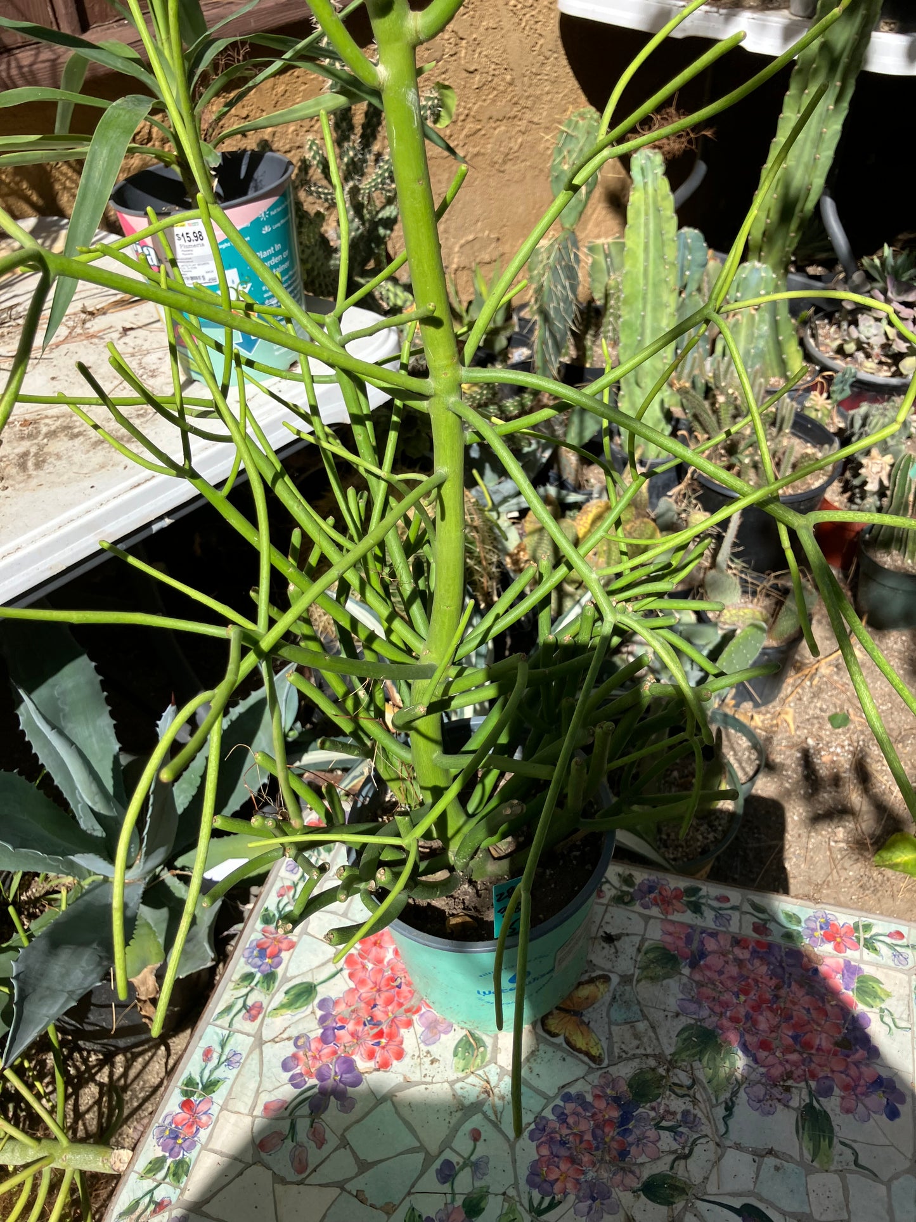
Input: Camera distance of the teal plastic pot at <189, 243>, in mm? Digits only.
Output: 1144
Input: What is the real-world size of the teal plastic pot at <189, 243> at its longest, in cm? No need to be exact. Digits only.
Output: 25
